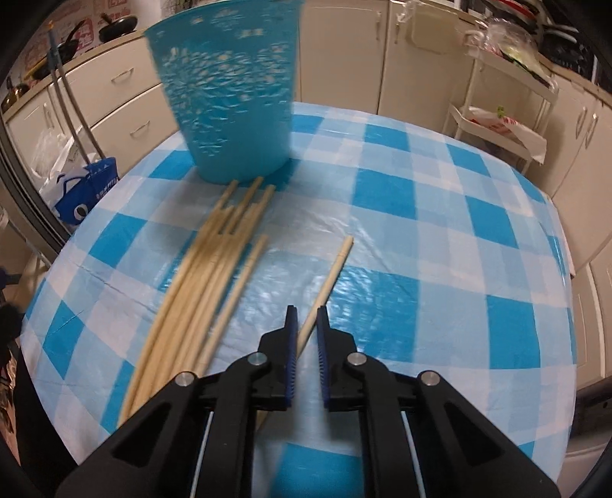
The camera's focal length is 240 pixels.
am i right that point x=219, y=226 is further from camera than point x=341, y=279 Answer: yes
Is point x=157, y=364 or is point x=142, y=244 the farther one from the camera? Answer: point x=142, y=244
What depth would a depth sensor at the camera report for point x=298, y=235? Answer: about 166 mm
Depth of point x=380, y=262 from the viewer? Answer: about 152 mm
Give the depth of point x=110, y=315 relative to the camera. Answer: about 123 mm
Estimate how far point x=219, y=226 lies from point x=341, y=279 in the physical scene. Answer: about 98 mm
